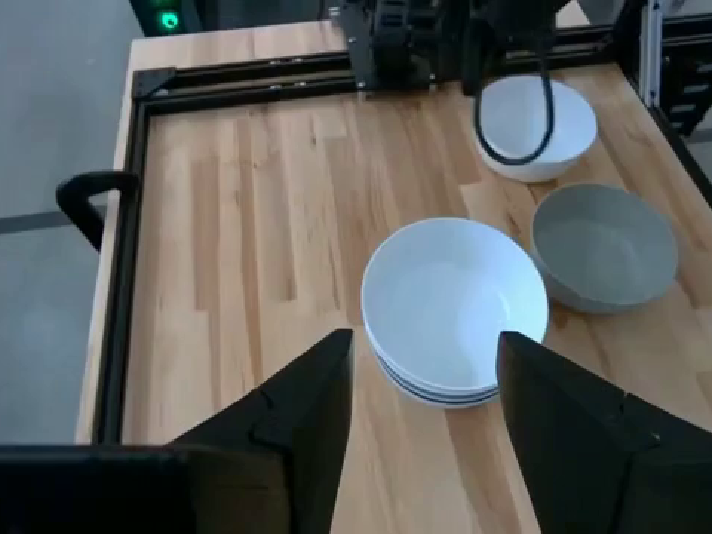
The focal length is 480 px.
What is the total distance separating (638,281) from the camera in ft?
1.734

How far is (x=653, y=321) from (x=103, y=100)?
88.40 inches

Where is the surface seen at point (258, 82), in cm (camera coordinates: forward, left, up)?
(74.0, 14.6, 28.0)

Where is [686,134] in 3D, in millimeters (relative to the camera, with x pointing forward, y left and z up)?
(891, -647, 260)

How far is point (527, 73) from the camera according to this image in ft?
2.436

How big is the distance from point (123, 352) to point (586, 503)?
0.545 m

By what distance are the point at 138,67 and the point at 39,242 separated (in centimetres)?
122.9

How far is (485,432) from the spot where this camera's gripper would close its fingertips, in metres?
0.406

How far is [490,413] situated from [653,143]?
0.469 metres

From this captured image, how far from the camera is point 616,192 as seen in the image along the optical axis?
1.786 feet

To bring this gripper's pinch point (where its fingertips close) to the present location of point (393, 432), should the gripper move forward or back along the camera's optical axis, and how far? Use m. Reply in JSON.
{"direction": "forward", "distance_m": 0.368}

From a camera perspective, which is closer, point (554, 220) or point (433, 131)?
point (554, 220)

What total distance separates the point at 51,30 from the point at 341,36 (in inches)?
89.01

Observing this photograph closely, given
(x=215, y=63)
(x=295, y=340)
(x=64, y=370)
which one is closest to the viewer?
(x=295, y=340)

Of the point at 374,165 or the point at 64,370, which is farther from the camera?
the point at 64,370

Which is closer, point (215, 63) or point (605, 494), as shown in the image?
point (605, 494)

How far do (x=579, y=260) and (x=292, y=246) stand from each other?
0.346 meters

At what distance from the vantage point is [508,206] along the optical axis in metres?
0.610

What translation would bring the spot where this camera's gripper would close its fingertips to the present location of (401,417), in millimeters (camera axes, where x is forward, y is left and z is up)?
(374, -28, -133)

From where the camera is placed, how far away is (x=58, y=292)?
1.605 m

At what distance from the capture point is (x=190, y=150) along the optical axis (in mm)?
685

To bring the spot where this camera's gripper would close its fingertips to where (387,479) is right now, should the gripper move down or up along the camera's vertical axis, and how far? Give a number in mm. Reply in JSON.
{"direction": "down", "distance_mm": 183}

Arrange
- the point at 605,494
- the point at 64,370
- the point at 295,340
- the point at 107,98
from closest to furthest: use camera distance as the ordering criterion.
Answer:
1. the point at 605,494
2. the point at 295,340
3. the point at 64,370
4. the point at 107,98

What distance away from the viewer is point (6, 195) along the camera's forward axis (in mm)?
1839

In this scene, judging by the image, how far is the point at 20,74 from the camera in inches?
86.93

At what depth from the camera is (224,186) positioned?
64.9 cm

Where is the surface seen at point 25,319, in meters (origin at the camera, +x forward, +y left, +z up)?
(1.560, 1.027, -0.165)
